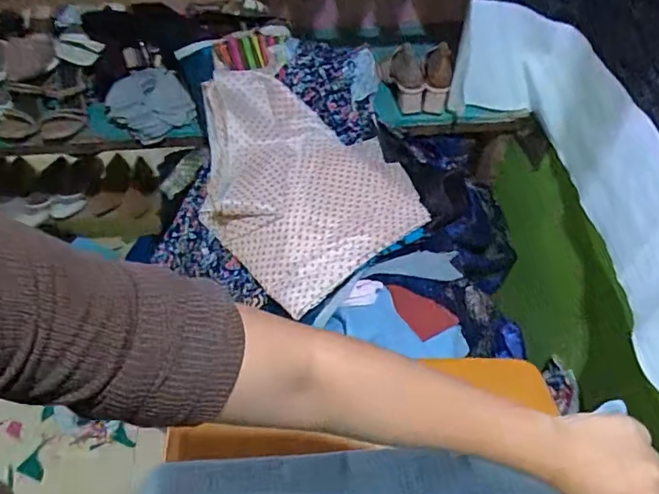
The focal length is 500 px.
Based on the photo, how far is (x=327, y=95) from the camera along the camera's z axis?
3.317 feet

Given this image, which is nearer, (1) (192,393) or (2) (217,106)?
(1) (192,393)

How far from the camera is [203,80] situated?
1048 mm

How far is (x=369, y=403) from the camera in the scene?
12.78 inches

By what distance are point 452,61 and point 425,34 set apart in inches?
13.93

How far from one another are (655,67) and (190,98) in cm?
87.4

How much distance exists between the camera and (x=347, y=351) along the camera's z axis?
0.321 meters

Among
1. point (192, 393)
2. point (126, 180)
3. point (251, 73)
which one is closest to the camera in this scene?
point (192, 393)

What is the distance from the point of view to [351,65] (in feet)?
3.291

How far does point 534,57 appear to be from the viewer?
3.566ft

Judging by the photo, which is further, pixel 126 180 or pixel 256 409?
pixel 126 180

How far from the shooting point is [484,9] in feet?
3.257

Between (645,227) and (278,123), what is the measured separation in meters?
0.676

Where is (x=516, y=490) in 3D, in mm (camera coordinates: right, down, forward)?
(167, 217, 447)

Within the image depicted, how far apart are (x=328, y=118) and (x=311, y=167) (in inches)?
4.68

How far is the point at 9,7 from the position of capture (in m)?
1.152

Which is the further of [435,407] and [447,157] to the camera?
[447,157]

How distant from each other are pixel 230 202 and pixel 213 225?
3.94 inches

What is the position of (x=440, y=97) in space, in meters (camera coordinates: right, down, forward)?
(0.243, -0.327, 1.097)

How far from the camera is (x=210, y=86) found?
1031mm

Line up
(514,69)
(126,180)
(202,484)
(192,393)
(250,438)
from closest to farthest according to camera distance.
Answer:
(192,393) → (202,484) → (250,438) → (514,69) → (126,180)

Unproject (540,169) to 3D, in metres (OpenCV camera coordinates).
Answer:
(0.488, -0.179, 1.162)

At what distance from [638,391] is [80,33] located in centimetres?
141.4
